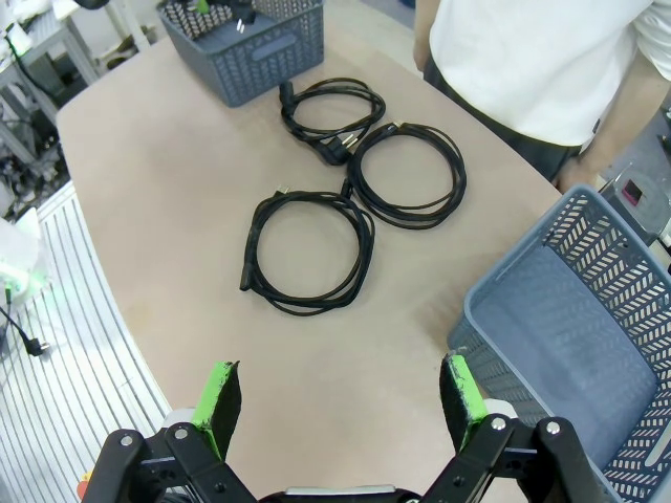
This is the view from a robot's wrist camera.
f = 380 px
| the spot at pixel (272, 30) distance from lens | 0.499 m. |
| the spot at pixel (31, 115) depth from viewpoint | 1.470 m. |
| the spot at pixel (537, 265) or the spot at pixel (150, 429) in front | The spot at pixel (537, 265). |
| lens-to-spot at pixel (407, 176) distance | 0.513 m. |
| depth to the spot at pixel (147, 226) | 0.507 m. |
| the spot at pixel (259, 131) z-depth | 0.565 m. |
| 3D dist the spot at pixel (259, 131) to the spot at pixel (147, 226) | 0.226 m. |
